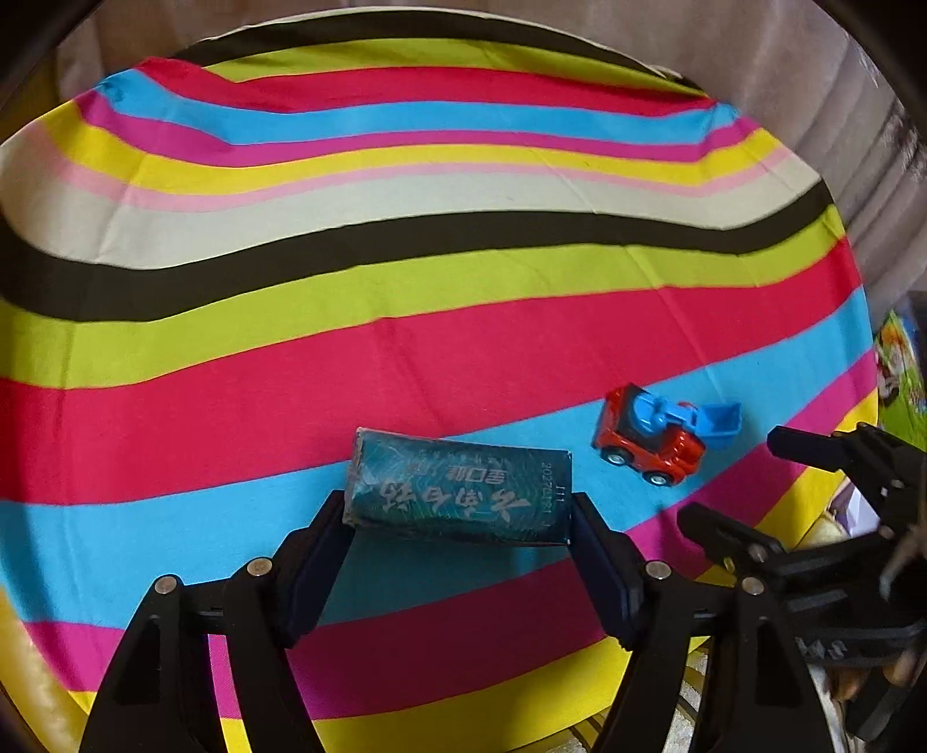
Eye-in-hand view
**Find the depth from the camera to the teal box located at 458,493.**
100 millimeters

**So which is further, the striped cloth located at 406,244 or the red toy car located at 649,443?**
the striped cloth

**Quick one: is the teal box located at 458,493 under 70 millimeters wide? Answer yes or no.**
yes

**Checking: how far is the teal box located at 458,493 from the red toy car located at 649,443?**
91 millimeters

